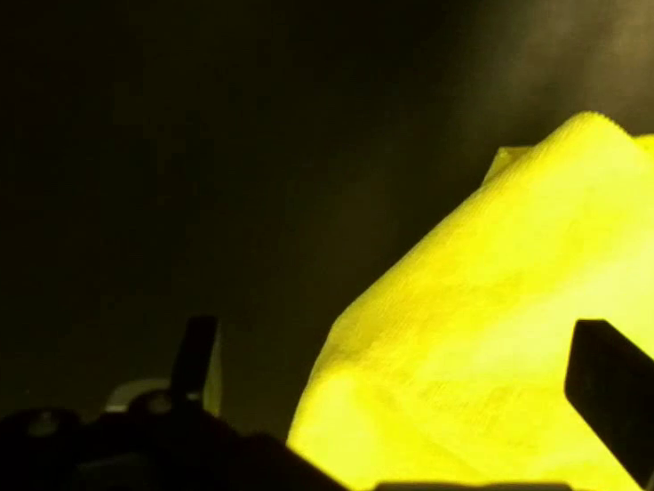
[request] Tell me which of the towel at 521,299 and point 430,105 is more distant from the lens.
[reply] Point 430,105.
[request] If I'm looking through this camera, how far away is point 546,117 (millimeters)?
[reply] Approximately 338 mm.
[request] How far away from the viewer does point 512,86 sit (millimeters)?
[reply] Approximately 343 mm.
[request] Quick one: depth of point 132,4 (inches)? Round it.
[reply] Approximately 15 in.
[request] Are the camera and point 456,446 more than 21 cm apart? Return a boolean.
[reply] True
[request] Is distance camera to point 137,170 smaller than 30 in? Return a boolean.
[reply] True
